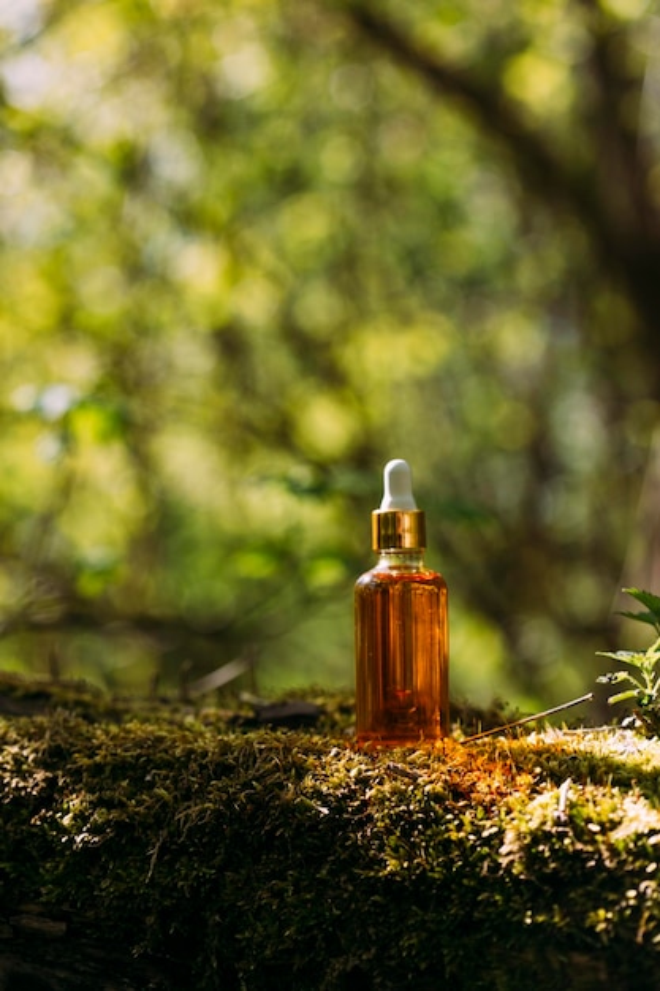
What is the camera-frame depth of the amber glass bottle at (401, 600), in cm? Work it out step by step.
Opposite edges: (399, 458), (399, 744)
Real size across the line of sight ≈ 10.9 cm
Size in pixels = 744 − 458 = 286 px
Focal length ≈ 1840 px
Depth = focal length × real size / size in pixels = 1840 × 10.9 / 286 = 70.1 cm
